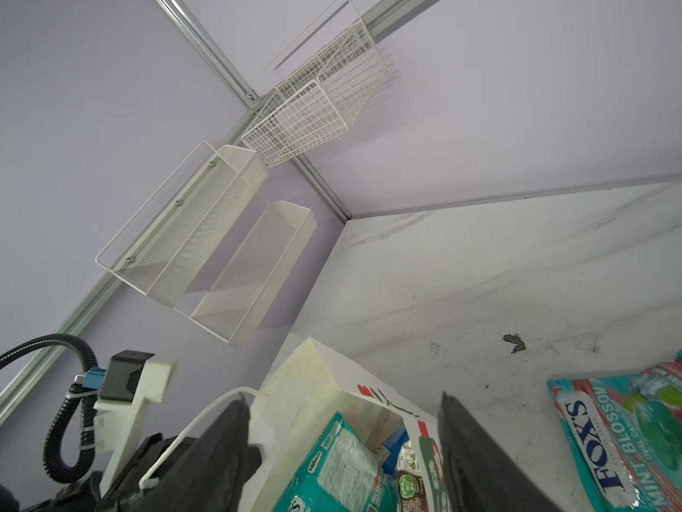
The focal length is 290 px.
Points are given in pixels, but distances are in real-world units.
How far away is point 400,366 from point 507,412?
0.176 m

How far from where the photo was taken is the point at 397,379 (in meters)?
0.504

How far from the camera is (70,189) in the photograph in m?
0.510

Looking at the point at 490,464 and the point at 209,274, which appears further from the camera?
the point at 209,274

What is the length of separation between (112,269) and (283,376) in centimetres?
46.7

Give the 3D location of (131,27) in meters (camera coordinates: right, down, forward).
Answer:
(-0.424, -0.433, 0.566)

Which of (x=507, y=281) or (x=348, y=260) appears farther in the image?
(x=348, y=260)

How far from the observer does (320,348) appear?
0.282 m

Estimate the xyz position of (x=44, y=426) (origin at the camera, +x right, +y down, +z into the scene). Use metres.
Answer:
(-0.506, 0.271, 0.494)

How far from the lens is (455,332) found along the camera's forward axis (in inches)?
19.26

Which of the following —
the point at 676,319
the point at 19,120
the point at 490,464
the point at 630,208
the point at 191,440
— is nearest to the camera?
the point at 490,464

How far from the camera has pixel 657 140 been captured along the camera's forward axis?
40.9 centimetres

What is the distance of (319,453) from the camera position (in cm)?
31.4

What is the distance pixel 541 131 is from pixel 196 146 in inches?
26.74

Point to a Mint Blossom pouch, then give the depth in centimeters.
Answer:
(661, 430), 26.9 centimeters

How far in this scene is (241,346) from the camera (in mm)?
585

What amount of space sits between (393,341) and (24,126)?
73.0 cm

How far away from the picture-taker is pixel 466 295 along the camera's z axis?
0.513m
